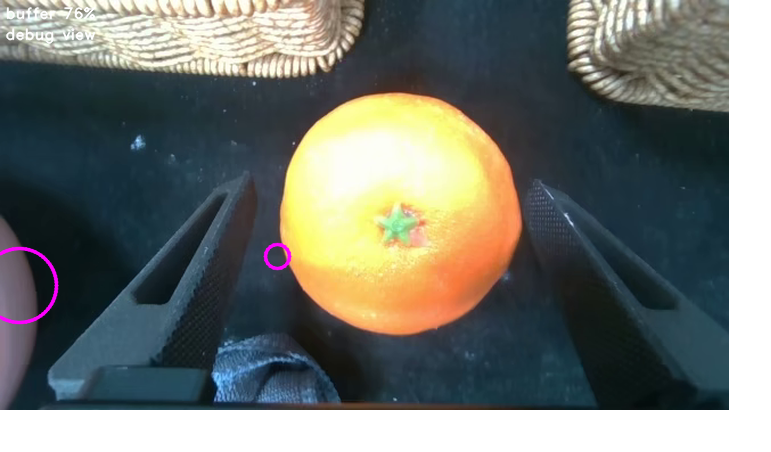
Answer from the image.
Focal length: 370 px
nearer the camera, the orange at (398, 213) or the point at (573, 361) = the orange at (398, 213)
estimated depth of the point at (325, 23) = 11 centimetres
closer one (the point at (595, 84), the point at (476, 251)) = the point at (476, 251)
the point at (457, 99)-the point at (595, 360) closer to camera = the point at (595, 360)
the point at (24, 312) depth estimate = 13 centimetres
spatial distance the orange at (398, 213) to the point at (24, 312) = 14 centimetres
